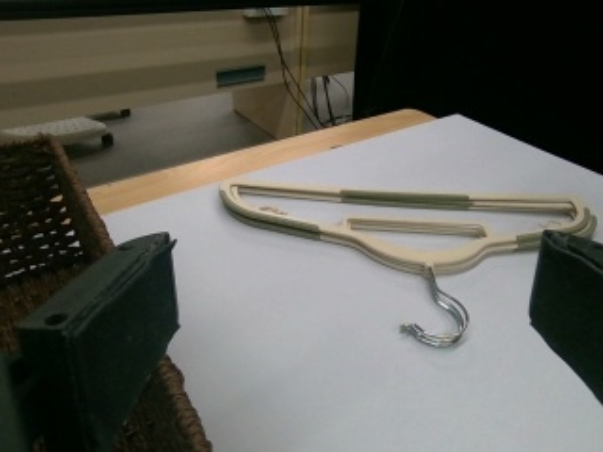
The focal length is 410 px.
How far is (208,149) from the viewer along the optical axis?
72.74 inches

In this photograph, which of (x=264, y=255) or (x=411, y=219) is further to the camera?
(x=411, y=219)

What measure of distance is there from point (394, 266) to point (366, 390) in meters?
0.135

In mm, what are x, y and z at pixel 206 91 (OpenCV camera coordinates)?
(-354, -503, 1532)

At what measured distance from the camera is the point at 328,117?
2.043 m

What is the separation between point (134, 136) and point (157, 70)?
608 mm

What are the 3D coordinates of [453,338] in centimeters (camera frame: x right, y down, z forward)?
(11.9, 8.8, 31.8)

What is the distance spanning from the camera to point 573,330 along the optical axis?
82mm

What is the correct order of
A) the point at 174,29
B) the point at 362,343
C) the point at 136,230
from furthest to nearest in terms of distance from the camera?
the point at 174,29
the point at 136,230
the point at 362,343

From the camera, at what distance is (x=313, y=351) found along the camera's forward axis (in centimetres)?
30.5

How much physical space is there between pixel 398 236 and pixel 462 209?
0.336ft

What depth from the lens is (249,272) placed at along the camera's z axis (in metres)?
0.369

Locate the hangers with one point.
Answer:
(402, 226)

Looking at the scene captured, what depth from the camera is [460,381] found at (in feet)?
0.953

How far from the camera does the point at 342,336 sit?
0.318m

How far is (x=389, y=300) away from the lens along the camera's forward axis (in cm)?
35.1

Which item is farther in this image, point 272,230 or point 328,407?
point 272,230

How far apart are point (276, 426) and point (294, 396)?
0.078 feet
